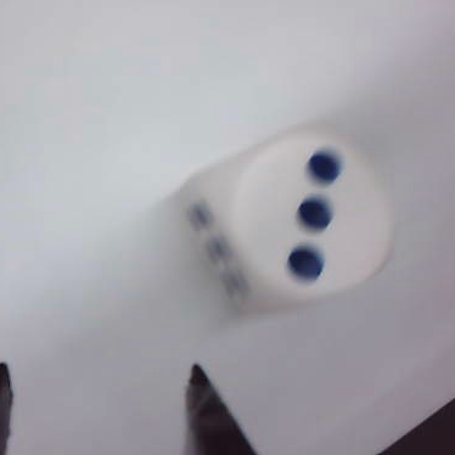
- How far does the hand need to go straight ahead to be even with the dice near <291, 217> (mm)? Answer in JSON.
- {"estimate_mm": 142}
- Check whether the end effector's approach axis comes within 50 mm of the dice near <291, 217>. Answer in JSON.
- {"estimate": false}
